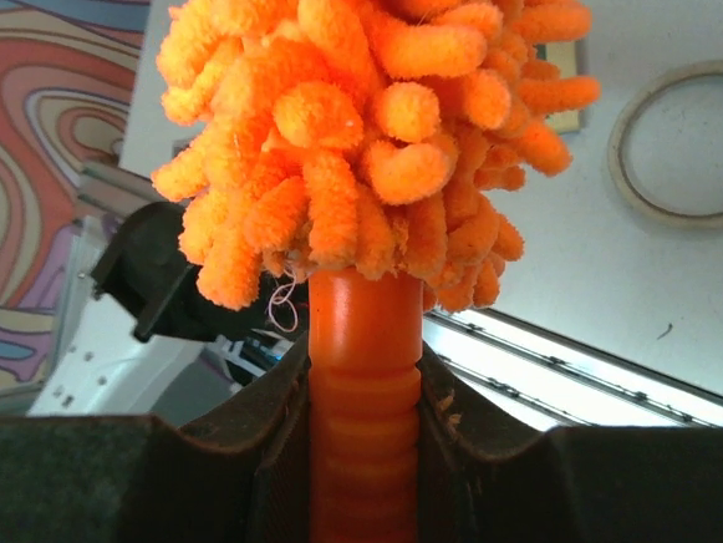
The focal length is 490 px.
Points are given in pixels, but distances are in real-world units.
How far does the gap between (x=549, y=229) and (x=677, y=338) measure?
9.9cm

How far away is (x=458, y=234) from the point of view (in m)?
0.100

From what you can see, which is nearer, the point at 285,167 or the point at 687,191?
the point at 285,167

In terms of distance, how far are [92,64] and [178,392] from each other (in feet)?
1.214

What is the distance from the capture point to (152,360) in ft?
0.992

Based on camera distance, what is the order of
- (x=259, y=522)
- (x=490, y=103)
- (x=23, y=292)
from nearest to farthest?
(x=259, y=522), (x=490, y=103), (x=23, y=292)

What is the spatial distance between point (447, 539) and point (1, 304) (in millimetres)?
630

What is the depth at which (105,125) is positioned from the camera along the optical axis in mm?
579

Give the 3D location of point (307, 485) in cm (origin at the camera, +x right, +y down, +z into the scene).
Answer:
(-1.1, 4.4, 10.0)

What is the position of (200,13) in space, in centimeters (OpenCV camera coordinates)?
(-2.9, -4.6, 8.9)

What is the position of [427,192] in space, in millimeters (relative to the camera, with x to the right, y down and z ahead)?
(11, -14, 86)

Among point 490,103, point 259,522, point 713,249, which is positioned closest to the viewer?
point 259,522

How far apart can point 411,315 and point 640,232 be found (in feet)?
0.809

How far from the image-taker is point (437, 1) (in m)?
0.088

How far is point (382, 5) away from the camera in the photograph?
91 mm

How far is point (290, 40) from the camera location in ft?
0.279

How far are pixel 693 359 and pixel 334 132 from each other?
28.6 centimetres

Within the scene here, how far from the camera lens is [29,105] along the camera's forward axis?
510 mm

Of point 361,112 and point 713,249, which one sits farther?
point 713,249

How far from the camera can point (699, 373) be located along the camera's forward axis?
0.276m

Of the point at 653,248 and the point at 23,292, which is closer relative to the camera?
the point at 653,248

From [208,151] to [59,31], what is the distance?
0.557 meters

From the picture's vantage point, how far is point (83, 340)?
305mm
